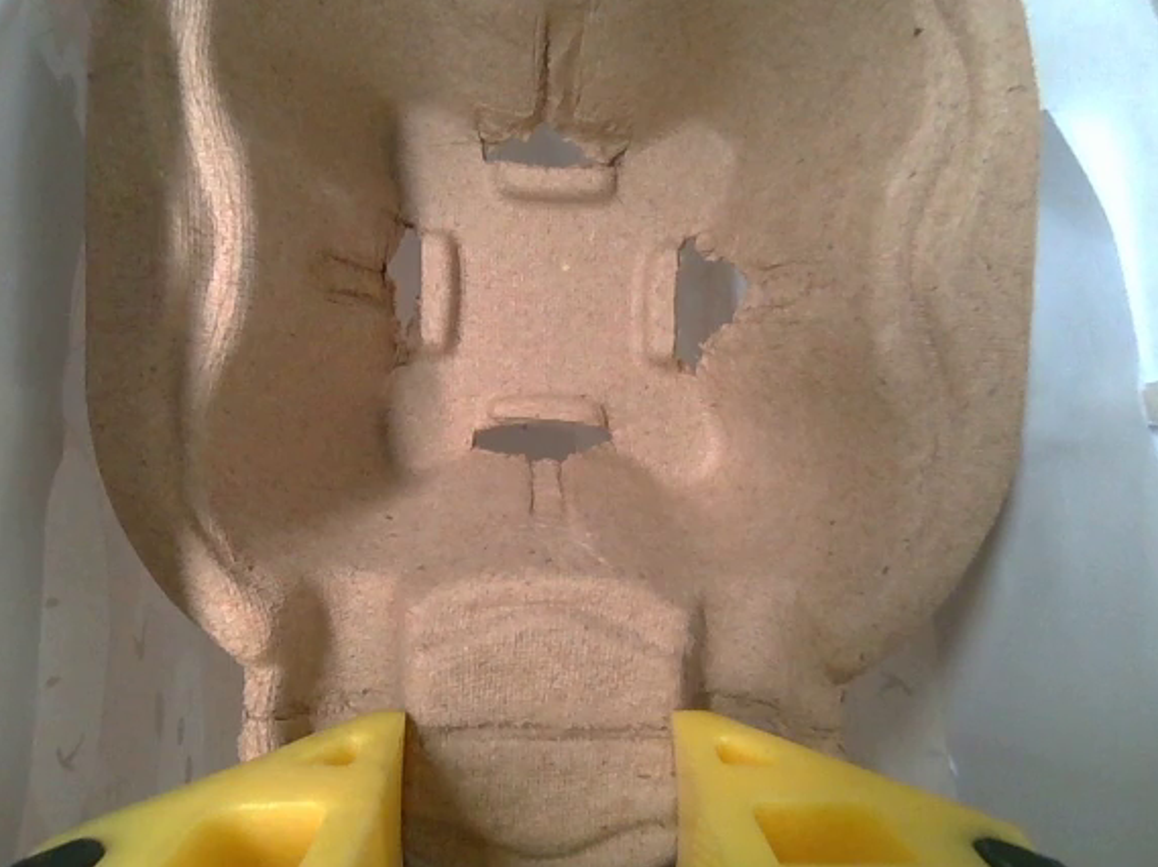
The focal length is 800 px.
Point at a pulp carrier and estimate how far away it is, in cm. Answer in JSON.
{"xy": [554, 261], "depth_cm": 12.4}
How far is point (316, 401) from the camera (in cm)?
10.7
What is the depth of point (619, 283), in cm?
12.4
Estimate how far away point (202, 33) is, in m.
0.084
